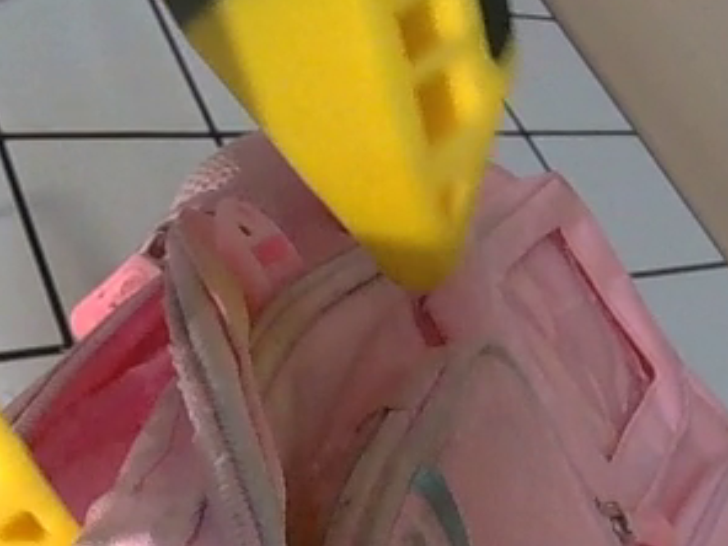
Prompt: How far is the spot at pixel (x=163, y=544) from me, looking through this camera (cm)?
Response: Somewhere near 9.7 cm.

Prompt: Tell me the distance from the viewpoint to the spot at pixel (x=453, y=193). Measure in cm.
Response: Its depth is about 15.3 cm.

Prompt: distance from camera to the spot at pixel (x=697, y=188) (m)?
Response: 0.618 m from the camera.

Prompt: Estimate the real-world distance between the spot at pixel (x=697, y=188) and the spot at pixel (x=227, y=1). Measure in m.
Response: I get 0.513 m.

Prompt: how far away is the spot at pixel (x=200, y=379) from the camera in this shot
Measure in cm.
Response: Close to 10.9 cm.

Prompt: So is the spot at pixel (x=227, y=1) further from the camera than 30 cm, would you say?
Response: Nope

